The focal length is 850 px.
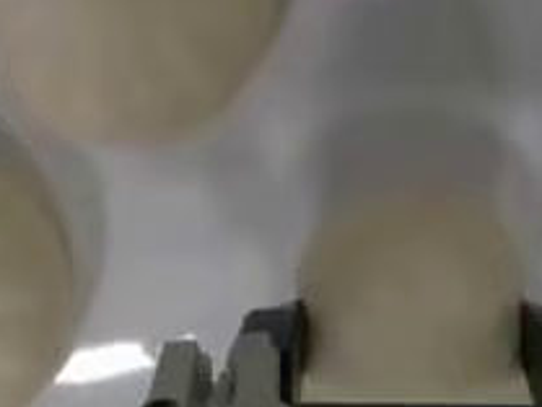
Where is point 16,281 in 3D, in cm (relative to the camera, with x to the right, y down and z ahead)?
(-6.9, 2.1, 24.8)

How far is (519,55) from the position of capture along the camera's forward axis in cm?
24.2

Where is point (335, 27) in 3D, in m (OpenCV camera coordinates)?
(0.020, -0.052, 0.249)

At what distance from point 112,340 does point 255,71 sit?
0.300 ft

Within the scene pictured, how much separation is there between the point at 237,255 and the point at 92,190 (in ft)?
0.155

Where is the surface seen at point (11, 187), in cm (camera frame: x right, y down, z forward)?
(-7.3, -0.5, 25.4)

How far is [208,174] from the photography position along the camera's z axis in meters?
0.260

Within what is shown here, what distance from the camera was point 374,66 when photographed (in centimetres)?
25.2

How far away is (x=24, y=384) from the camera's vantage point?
252 mm

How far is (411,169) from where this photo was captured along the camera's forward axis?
0.256 m

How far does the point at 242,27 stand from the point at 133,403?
117 millimetres

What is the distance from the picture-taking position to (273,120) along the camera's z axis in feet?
0.843

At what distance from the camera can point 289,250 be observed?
0.262m

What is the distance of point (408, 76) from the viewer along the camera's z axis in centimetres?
25.1

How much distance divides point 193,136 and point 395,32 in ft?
0.223

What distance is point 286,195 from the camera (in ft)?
0.852
